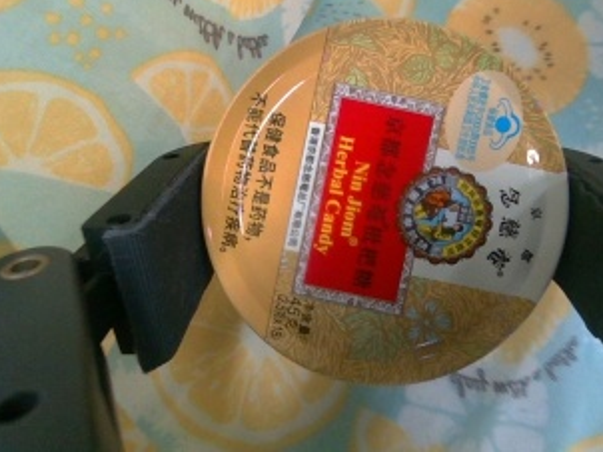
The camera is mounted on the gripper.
1. I'm about to grab the round yellow herbal candy tin. How wide is it?
about 0.063 metres
